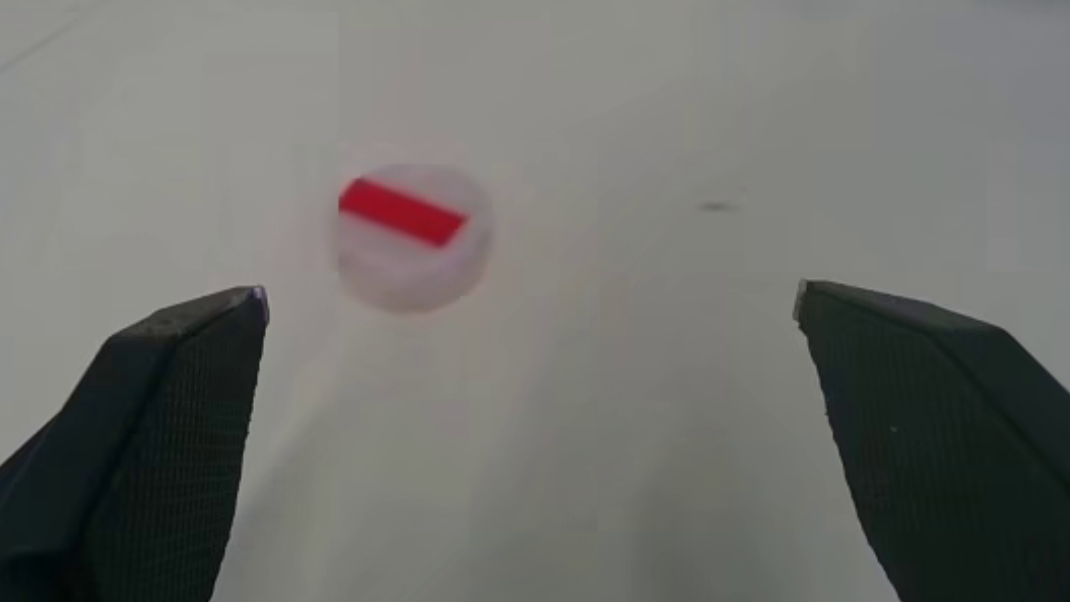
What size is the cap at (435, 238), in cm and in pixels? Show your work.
Physical size ≈ 3.5 cm
Edge pixels: (335, 238), (491, 238)
Size in the image = 491 - 335 = 156 px
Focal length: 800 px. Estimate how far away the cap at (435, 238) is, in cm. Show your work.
Distance = focal length × physical size / size in the image = 800 × 3.5 / 156 = 17.9 cm
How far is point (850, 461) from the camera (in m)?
0.089
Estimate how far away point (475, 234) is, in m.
0.171
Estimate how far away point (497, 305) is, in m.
0.172
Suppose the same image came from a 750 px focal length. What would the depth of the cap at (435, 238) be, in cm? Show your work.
Distance = focal length × physical size / size in the image = 750 × 3.5 / 156 = 16.8 cm
